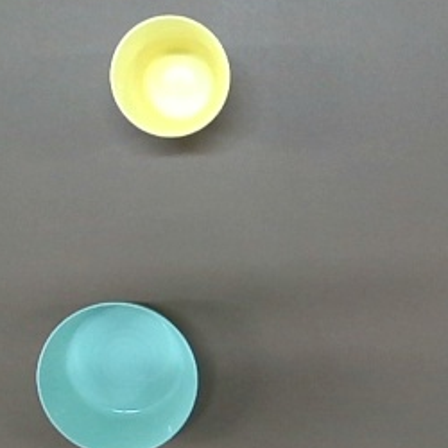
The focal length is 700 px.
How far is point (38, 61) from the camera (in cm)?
52.4
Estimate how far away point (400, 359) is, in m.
0.56
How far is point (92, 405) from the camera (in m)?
0.56
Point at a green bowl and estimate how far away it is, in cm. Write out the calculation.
Position in the image: (117, 379)
Opposite edges: (38, 379), (196, 379)
Size in pixels = 196 - 38 = 158 px
Actual size ≈ 12.2 cm
Depth = focal length × actual size / size in pixels = 700 × 12.2 / 158 = 54.1 cm
